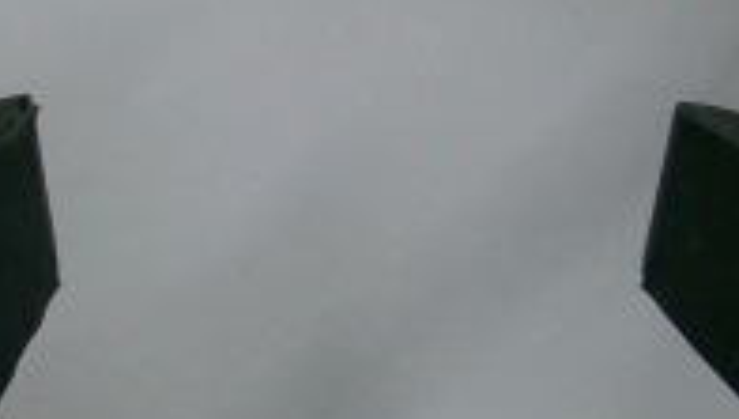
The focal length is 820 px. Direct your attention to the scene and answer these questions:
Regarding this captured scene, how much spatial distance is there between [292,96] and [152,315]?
0.231 ft

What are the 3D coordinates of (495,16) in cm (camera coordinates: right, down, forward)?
(3.6, -5.6, 24.4)

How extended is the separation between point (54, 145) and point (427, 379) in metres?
0.104

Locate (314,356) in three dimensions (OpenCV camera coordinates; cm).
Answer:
(-1.2, 3.2, 18.0)

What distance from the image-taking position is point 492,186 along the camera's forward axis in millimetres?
214

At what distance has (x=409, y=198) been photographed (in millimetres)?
206

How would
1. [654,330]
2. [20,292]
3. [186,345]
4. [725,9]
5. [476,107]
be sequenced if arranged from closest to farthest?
[20,292] < [186,345] < [654,330] < [476,107] < [725,9]

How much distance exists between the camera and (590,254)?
0.687ft

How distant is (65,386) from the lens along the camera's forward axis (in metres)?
0.164

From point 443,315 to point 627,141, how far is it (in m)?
0.079

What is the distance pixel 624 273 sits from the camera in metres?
0.209

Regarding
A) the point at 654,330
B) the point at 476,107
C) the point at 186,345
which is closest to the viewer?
the point at 186,345

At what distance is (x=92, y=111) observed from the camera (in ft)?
0.654

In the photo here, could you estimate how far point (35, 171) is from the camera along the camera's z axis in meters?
0.095

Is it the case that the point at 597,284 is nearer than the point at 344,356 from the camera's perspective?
No

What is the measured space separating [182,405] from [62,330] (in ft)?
0.101

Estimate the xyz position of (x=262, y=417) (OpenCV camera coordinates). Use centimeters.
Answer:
(-2.3, 4.4, 17.0)

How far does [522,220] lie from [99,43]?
11.8 cm

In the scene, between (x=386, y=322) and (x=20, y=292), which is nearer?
(x=20, y=292)

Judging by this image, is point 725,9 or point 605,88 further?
point 725,9

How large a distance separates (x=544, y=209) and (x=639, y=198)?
2.8cm

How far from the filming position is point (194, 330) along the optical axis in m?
0.177

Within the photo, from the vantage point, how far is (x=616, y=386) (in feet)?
0.632
